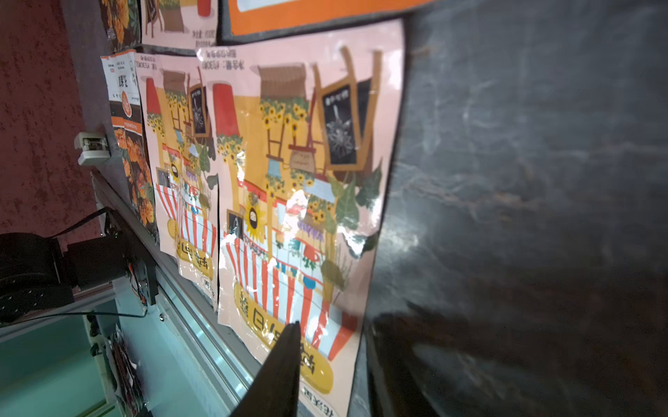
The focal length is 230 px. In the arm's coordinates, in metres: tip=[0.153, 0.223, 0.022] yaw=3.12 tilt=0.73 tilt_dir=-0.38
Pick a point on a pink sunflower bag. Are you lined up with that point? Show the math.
Pink sunflower bag: pixel (300, 180)
Going straight down, the gripper lands at: (348, 320)
Gap right in the image ~ -0.027 m
Gap up in the image ~ 0.056 m
Image right, in the arm's axes = (cos(yaw), sin(yaw)) = (cos(3.12), sin(3.12)) = (-1.000, 0.022)
Image up, in the arm's axes = (-sin(yaw), cos(yaw)) = (-0.022, -1.000)
Move = gap right * image right + gap up * image up = -0.027 * (-1.000, 0.022) + 0.056 * (-0.022, -1.000) = (0.026, -0.057) m
New position = tip + move = (0.153, 0.223) + (0.026, -0.057) = (0.179, 0.166) m
Distance to move = sqrt(0.026**2 + (-0.057)**2) = 0.063 m
Lined up (within 0.02 m)? 0.063 >= 0.02, so no
